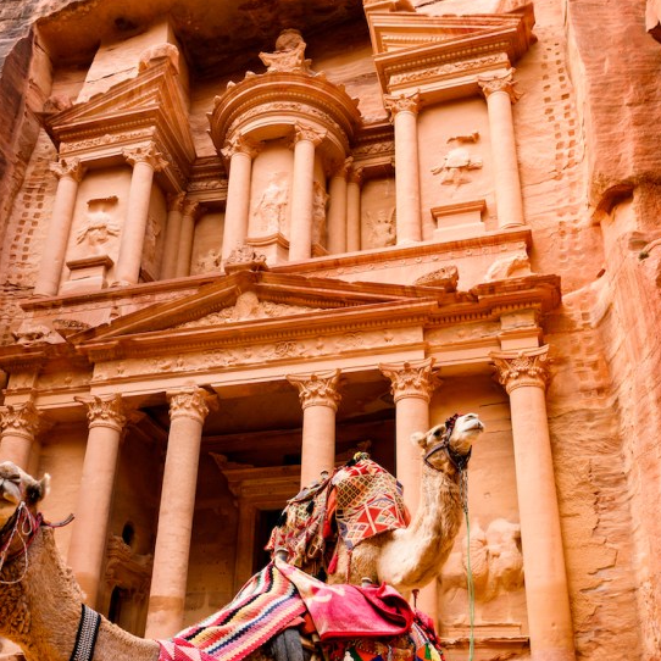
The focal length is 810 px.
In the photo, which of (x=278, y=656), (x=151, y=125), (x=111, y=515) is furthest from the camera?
(x=151, y=125)

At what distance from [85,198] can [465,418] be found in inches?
700

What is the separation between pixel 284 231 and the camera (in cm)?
1817

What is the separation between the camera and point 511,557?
12.4 m

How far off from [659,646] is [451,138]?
11.1m

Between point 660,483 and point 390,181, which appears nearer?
point 660,483

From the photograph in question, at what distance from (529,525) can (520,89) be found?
33.3 ft

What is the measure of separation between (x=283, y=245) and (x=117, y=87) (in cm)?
682

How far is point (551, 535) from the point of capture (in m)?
12.0

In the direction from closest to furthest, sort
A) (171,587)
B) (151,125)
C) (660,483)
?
(660,483) → (171,587) → (151,125)

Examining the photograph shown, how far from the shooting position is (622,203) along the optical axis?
1388 cm

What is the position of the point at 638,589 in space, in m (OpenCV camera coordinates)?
(4.40, 3.72, 11.71)

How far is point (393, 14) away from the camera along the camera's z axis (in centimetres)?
1942

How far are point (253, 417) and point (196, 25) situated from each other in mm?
12973

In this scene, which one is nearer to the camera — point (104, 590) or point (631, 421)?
point (631, 421)

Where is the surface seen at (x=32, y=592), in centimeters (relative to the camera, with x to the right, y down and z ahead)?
(-120, 105, 317)

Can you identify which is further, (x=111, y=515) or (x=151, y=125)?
(x=151, y=125)

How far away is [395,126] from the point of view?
18.4m

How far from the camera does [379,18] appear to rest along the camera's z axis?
19.4m

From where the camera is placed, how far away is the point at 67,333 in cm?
1566

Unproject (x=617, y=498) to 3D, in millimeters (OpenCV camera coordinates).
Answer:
(4384, 2572, 12575)

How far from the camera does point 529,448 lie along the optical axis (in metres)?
12.6

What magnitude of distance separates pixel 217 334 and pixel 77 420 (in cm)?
372
